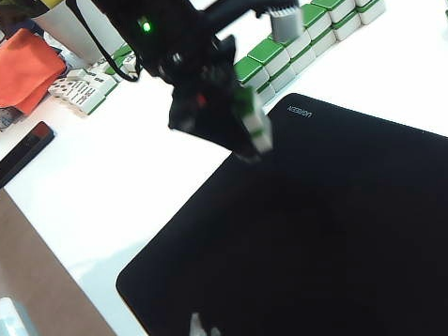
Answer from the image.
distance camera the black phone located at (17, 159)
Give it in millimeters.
755 millimeters from the camera.
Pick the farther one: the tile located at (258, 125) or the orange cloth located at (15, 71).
It would be the orange cloth.
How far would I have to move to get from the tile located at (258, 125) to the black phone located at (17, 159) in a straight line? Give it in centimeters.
approx 55.6 centimeters
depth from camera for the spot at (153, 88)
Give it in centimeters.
Looks like 69.4 centimeters.
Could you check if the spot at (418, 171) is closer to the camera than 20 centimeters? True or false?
False
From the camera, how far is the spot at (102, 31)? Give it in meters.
0.843 meters or so.
